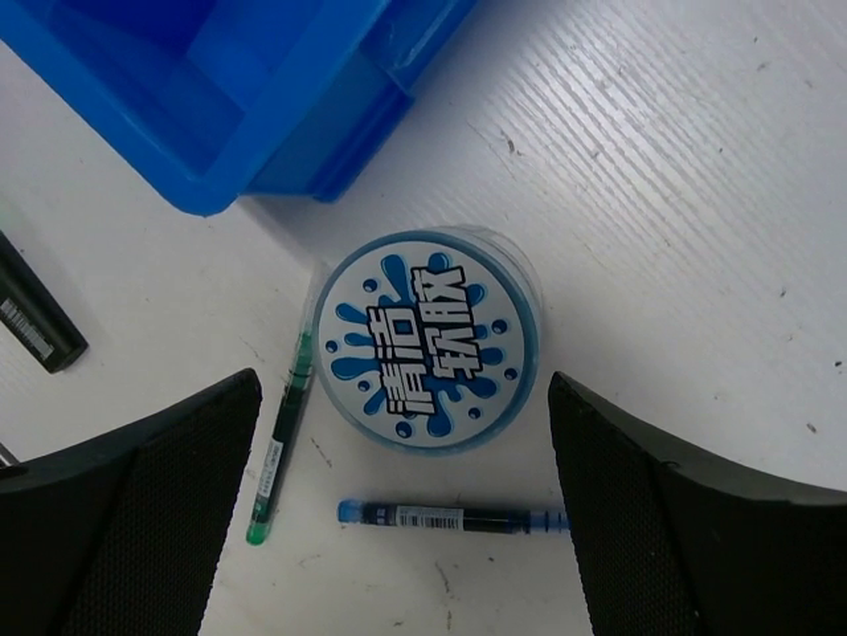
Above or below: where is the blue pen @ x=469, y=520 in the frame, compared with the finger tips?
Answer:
Below.
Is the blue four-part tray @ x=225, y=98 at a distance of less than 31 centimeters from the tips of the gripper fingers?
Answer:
Yes.
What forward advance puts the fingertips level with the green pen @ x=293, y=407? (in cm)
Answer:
3.4 centimeters.
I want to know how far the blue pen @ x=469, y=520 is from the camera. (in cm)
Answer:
21.9 centimeters.
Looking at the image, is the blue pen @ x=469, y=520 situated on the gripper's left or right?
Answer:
Right.
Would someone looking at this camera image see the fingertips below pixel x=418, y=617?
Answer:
No.
